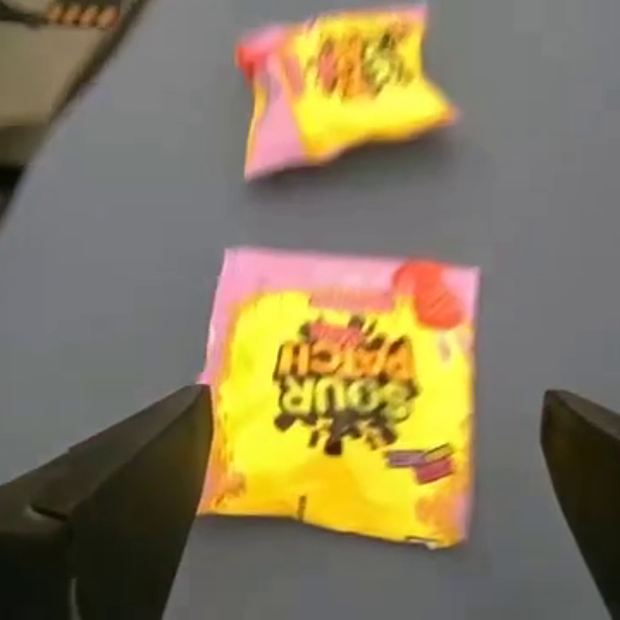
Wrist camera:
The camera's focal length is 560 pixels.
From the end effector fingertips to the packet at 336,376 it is 1.7 in.
